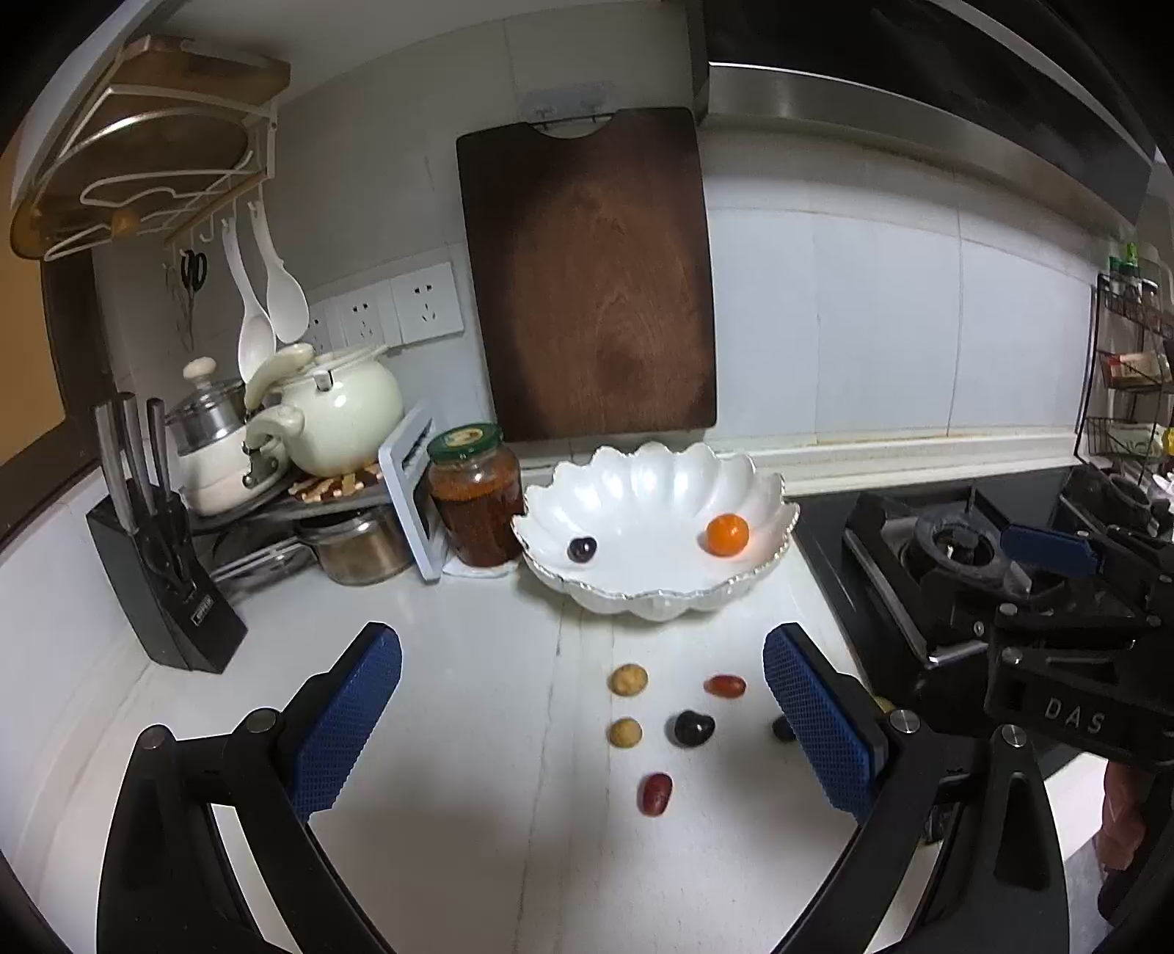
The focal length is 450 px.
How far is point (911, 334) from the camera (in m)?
0.468
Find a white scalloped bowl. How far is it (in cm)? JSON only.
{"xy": [646, 497], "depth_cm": 55.5}
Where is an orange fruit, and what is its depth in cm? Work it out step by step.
Location: (728, 532)
Edges: (716, 556), (737, 514)
Apparent size = √((737 − 716)² + (556 − 514)²) = 47 px
Physical size ≈ 4.8 cm
Distance from the camera = focal length × physical size / apparent size = 450 × 4.8 / 47 = 46.0 cm
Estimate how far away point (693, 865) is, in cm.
20.2
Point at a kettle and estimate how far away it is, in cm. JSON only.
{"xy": [343, 401], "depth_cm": 42.0}
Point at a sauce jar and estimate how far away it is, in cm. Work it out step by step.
Location: (474, 494)
Edges: (436, 504), (522, 487)
Apparent size = √((522 − 436)² + (504 − 487)²) = 88 px
Physical size ≈ 9.2 cm
Distance from the camera = focal length × physical size / apparent size = 450 × 9.2 / 88 = 47.0 cm
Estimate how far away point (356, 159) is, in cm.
39.7
